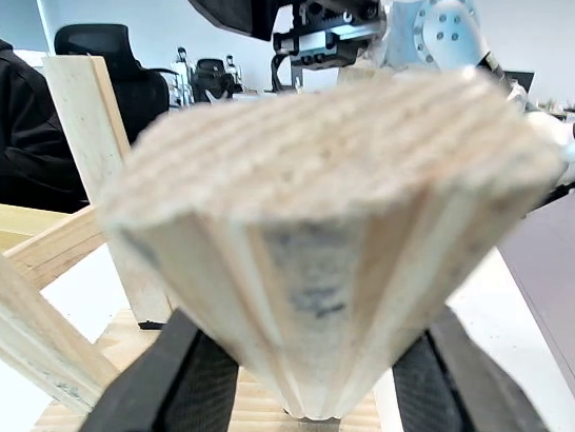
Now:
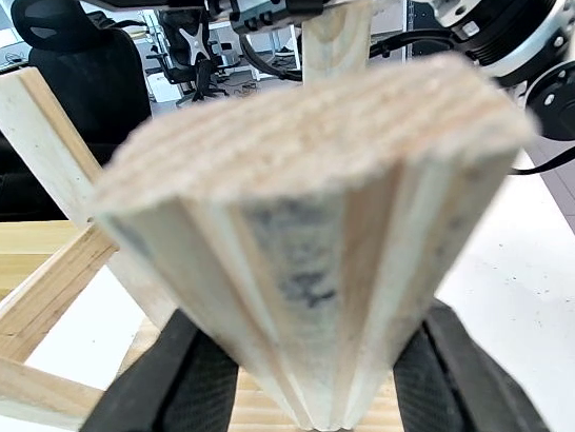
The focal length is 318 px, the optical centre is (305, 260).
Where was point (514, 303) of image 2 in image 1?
hidden
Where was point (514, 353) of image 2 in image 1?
hidden
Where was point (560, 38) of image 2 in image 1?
hidden
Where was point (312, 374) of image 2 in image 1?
on the gripper
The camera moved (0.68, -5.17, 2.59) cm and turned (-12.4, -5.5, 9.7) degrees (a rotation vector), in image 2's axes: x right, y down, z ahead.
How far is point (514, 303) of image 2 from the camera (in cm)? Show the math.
Same point in image 1: hidden, so can't triangulate
Estimated depth ≈ 28.8 cm
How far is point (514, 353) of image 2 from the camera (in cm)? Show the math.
Same point in image 1: hidden, so can't triangulate
Estimated depth ≈ 25.5 cm
